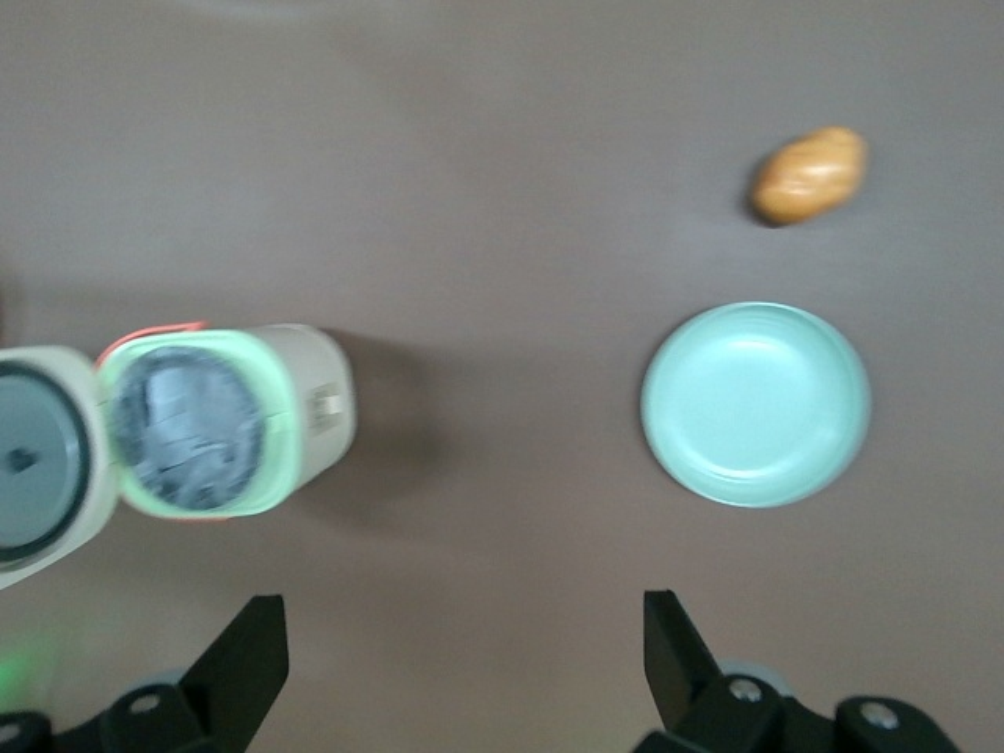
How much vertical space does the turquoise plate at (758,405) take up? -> 2.2cm
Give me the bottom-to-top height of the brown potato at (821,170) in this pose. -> 5.2cm
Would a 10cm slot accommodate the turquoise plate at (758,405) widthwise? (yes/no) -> no
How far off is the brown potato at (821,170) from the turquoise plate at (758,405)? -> 21.8cm
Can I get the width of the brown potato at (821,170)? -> 6.7cm
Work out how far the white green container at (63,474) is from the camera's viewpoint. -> 48.1cm
